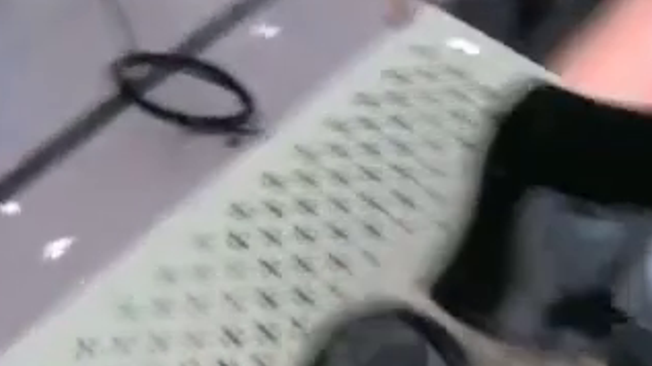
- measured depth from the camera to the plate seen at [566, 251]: 19.9 centimetres
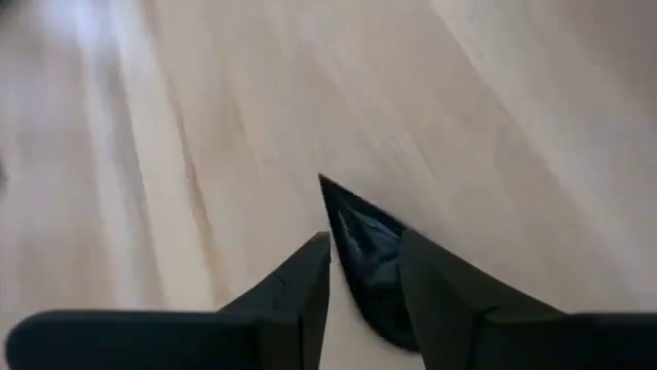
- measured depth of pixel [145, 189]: 24.0 centimetres
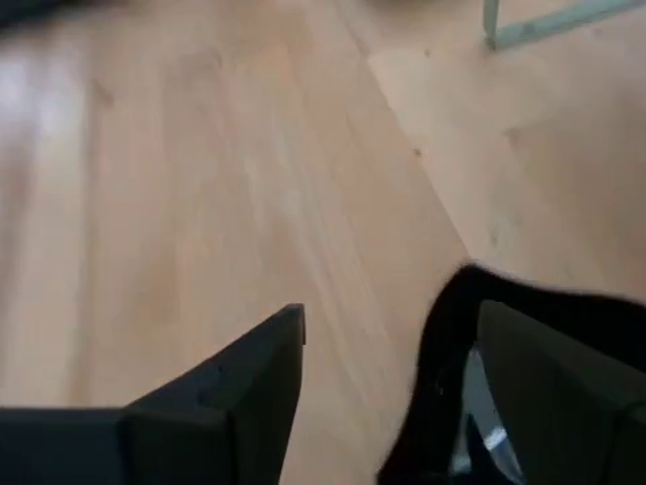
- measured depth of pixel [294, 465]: 16.5 centimetres
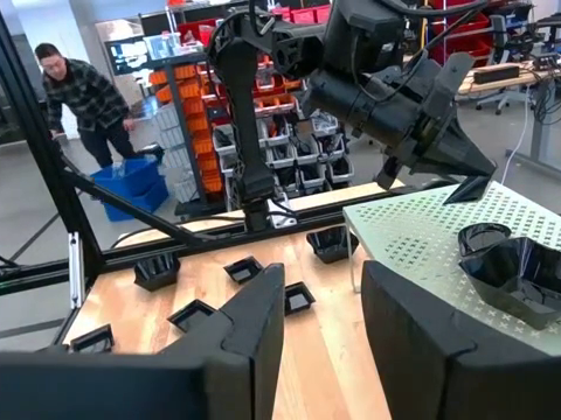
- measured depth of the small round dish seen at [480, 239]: 39.8 centimetres
